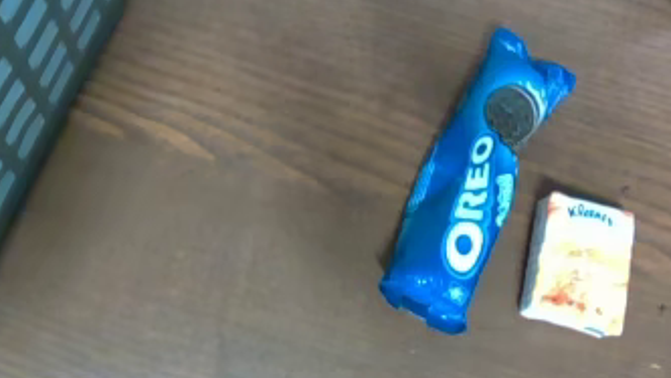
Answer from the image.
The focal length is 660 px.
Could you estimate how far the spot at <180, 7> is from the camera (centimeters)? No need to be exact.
46
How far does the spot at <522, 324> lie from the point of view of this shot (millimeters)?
401
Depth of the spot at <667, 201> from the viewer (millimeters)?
433
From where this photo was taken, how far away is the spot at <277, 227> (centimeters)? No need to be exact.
41
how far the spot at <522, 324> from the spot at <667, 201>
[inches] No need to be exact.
5
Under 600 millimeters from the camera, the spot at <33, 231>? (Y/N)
Y
